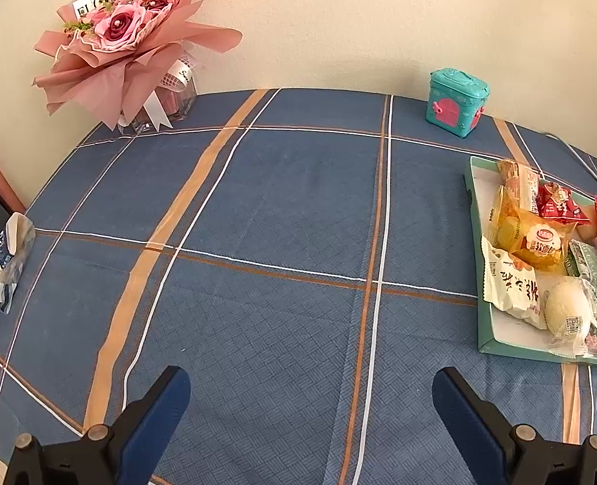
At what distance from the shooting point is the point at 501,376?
0.610ft

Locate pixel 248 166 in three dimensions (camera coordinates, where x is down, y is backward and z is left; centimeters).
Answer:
(-9.6, -36.6, 6.3)

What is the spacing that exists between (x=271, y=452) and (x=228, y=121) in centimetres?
45.2

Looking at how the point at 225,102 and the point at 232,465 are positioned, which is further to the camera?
the point at 225,102

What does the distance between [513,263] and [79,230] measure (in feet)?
1.699

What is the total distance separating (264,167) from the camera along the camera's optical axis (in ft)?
1.182

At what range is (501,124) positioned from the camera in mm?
420

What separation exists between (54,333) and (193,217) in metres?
0.217

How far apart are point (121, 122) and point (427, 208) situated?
1.582 feet

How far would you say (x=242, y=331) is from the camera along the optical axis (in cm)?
23.5

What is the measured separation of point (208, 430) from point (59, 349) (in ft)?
0.665

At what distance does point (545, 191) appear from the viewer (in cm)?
26.6

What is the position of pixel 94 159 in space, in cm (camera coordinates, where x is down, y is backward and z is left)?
(-17.4, -46.3, 38.7)

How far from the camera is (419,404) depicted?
18.4cm

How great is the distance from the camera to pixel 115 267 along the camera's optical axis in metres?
0.291

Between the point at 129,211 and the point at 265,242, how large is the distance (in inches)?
7.89

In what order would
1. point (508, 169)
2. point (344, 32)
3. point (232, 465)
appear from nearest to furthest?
point (232, 465) → point (508, 169) → point (344, 32)

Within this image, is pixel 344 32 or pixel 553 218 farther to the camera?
pixel 344 32

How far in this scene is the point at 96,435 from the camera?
0.056 meters

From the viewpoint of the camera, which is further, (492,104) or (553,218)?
(492,104)

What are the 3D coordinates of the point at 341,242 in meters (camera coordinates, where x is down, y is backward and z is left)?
(0.000, -0.282, -0.040)

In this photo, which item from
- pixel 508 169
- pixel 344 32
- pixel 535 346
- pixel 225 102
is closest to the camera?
pixel 535 346

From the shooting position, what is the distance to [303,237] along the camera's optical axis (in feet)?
0.949
